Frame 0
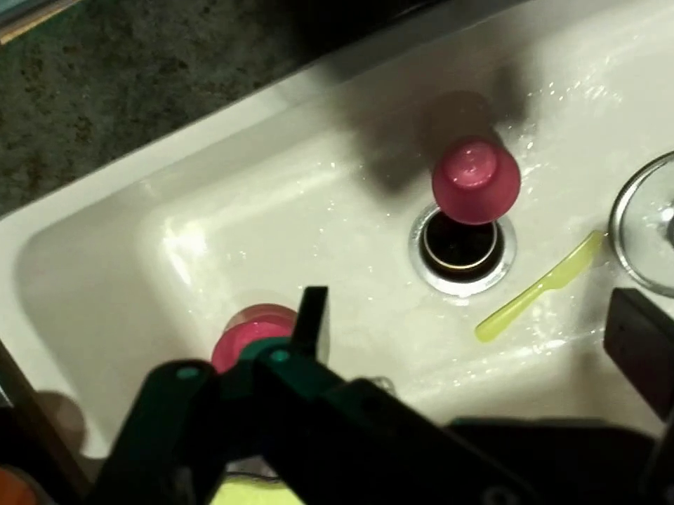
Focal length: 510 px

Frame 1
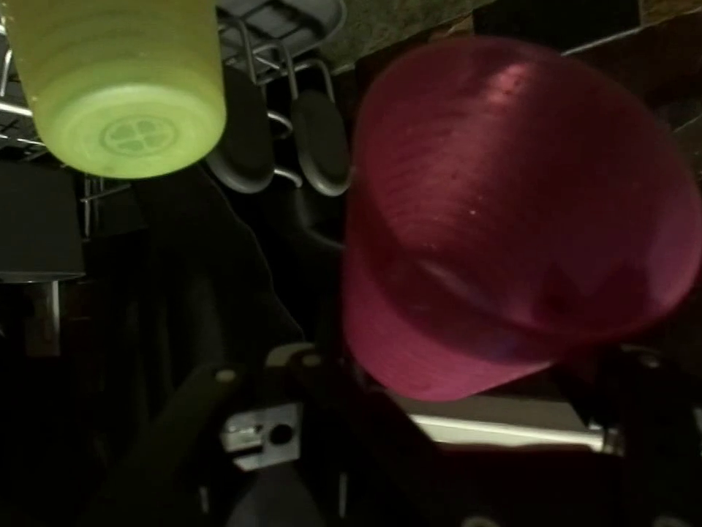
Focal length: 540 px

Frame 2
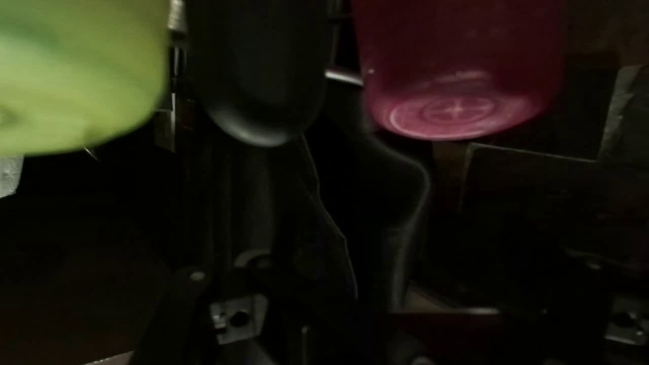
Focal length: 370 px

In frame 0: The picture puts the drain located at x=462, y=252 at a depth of 0.544 m.
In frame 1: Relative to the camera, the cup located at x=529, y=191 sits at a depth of 0.148 m.
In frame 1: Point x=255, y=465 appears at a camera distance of 0.118 m.
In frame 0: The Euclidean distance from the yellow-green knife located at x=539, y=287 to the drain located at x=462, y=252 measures 0.089 m.
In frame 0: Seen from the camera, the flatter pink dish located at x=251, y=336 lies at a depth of 0.589 m.
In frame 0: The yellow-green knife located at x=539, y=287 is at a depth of 0.534 m.
